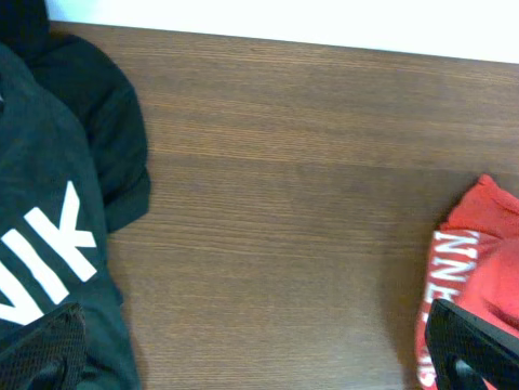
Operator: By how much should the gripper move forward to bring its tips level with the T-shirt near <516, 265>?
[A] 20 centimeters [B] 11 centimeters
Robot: A
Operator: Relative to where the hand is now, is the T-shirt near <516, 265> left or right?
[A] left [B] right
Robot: B
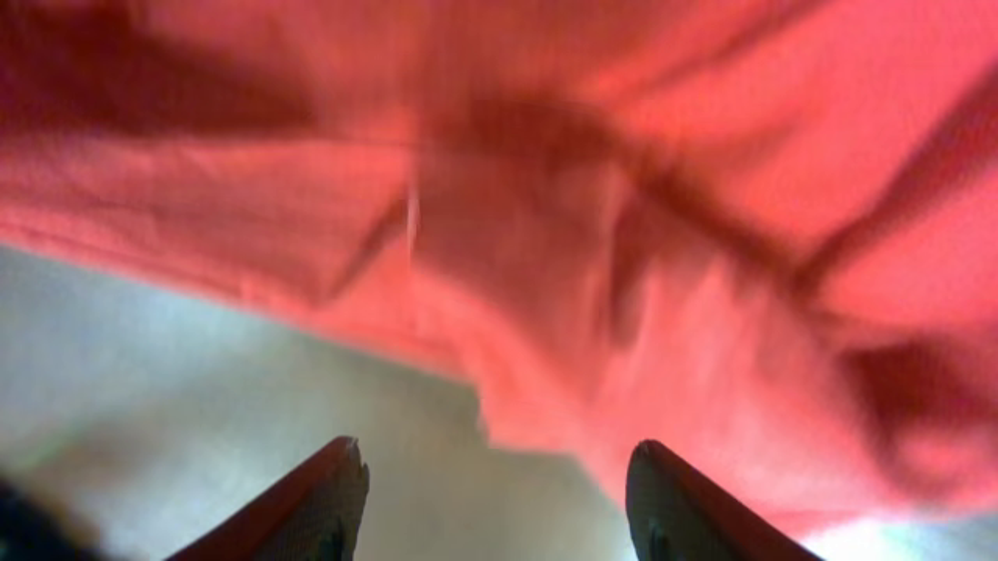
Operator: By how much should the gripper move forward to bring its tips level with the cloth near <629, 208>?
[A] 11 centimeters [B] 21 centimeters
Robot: A
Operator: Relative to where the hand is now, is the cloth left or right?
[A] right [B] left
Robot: A
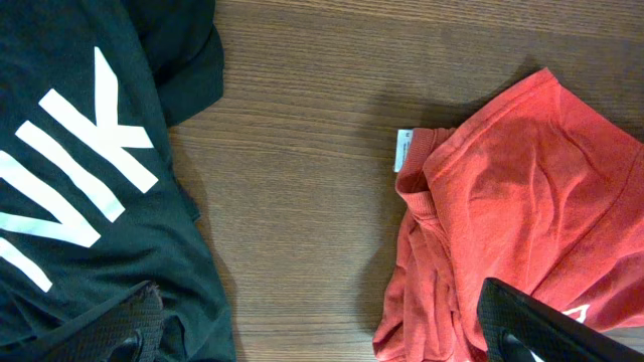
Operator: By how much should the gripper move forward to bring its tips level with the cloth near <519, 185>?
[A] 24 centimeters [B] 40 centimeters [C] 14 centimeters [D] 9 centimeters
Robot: C
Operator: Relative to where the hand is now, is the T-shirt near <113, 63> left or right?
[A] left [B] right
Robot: A
